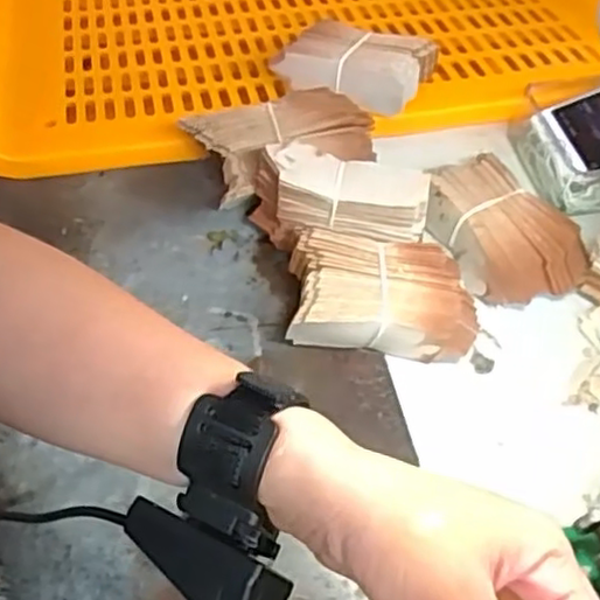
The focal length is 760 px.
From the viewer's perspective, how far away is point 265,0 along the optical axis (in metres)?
0.757

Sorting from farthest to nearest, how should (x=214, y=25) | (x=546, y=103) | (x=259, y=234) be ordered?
1. (x=214, y=25)
2. (x=546, y=103)
3. (x=259, y=234)

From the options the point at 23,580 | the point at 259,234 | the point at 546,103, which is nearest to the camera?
the point at 23,580

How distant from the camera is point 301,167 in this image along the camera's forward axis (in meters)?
0.506

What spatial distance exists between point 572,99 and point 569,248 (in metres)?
0.154

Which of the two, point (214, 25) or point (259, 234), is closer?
point (259, 234)

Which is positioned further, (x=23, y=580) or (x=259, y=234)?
(x=259, y=234)

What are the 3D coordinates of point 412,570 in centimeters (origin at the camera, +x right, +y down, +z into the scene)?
(3.6, 8.9, 25.6)

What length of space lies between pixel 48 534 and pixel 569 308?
1.213ft

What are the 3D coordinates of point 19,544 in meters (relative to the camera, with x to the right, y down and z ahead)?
(-0.159, 0.137, 0.423)

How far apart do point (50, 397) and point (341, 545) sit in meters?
0.135

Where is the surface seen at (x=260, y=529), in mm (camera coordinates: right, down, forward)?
(-16, 90, 301)

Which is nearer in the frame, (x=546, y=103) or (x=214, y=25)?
(x=546, y=103)

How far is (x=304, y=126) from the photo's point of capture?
0.546 meters

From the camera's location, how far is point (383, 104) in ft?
1.942

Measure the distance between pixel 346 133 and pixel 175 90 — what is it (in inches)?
6.42

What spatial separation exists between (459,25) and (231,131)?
0.293m

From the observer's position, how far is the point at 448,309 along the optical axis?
19.31 inches

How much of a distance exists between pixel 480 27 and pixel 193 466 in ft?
1.851

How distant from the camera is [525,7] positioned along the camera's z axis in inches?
29.14

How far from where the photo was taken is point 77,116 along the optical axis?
59.7cm

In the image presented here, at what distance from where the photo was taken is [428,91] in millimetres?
633

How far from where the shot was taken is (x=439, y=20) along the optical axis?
2.340ft
